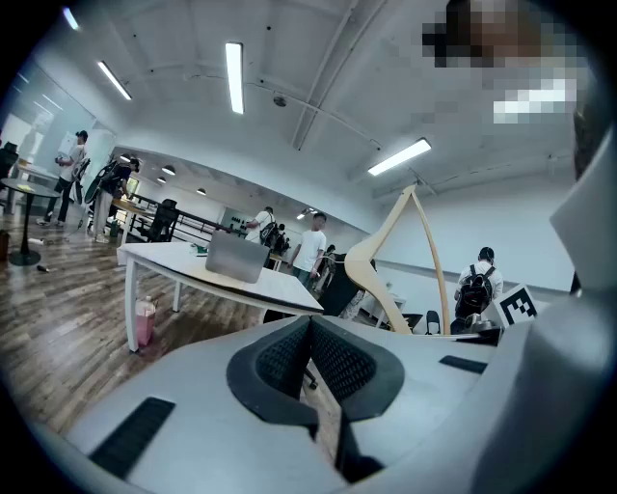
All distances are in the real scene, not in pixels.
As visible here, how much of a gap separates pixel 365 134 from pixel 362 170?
1.384m

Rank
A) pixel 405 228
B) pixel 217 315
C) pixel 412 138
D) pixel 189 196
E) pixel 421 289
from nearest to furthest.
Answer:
1. pixel 217 315
2. pixel 412 138
3. pixel 421 289
4. pixel 405 228
5. pixel 189 196

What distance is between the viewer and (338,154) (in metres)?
3.500

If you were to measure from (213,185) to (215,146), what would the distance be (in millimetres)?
3153

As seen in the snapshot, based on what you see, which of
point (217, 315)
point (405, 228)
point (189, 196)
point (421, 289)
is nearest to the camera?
point (217, 315)

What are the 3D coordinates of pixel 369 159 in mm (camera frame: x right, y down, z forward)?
(1553, -2222, 3219)

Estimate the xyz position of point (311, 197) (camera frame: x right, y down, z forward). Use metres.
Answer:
(0.101, -1.368, 3.858)

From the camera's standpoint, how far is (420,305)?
271.4 centimetres

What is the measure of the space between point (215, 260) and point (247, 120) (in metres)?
4.274

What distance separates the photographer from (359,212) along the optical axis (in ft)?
14.136

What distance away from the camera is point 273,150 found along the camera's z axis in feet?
11.358

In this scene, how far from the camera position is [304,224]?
673.0 centimetres

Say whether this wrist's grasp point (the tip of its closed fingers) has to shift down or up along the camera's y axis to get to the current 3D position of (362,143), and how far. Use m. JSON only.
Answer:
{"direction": "up", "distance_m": 2.426}

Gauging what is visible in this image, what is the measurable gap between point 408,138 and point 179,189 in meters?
8.440

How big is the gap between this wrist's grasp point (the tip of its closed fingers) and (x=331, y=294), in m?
1.264

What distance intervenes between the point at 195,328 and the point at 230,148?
4.054 metres

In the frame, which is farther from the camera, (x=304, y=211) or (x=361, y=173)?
(x=304, y=211)

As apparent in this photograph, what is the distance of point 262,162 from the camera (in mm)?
3419

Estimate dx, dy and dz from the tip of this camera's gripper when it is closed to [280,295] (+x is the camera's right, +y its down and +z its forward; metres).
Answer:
(-0.185, 0.251, 0.783)

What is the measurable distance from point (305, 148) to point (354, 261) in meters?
4.254

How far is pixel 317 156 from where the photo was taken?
3.811 m

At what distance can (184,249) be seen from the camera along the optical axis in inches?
41.76

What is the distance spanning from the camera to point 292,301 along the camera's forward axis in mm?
874

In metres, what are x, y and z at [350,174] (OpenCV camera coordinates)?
(1.286, -2.238, 4.098)

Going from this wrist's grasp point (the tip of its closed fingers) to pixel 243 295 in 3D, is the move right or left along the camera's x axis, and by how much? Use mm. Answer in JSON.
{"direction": "left", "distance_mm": 376}
